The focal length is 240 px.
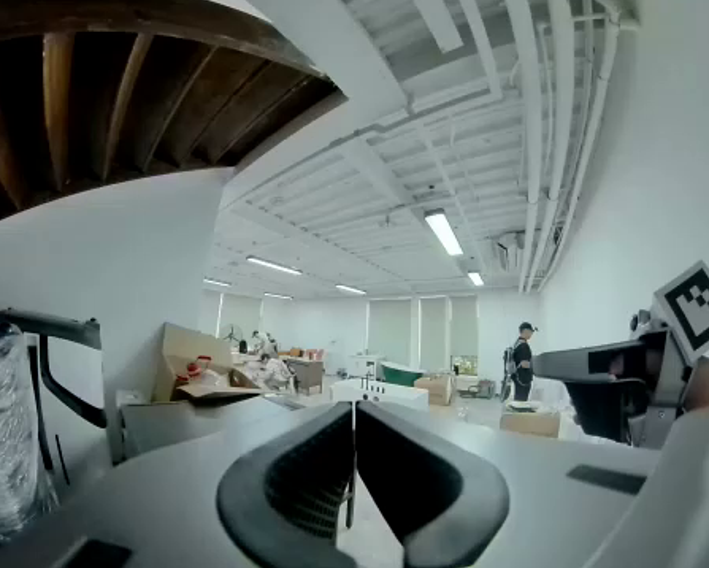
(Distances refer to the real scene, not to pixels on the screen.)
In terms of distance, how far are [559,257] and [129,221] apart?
15.205ft

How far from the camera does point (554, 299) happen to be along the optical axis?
3266 millimetres

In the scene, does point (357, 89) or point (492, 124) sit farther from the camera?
point (492, 124)

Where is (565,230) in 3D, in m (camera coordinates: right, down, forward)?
(2.221, -0.566, 2.043)

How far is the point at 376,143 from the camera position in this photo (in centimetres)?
169.8

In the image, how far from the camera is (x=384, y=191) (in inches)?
78.29

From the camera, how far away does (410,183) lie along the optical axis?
216.3cm

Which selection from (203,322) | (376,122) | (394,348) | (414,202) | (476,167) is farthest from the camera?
(394,348)

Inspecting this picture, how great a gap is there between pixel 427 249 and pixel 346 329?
290.9cm

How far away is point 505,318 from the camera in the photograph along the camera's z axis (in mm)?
4655

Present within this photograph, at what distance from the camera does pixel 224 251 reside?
12.973ft

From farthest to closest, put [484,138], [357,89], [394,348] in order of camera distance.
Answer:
[394,348]
[484,138]
[357,89]

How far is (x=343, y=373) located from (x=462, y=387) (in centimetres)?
288.9

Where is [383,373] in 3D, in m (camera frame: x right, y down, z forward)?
(0.703, 2.193, 5.623)

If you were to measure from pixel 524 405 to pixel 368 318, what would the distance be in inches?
155.61

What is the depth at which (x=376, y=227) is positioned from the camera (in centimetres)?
316.6

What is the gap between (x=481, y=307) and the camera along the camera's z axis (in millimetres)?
4915

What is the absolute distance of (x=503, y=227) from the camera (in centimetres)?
280.6

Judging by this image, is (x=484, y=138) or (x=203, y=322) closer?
(x=484, y=138)

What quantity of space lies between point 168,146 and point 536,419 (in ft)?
12.681

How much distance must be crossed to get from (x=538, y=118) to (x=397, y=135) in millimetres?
958

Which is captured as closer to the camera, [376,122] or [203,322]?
[376,122]

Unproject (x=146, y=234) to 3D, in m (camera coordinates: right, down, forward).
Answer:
(-1.390, -0.343, 1.287)
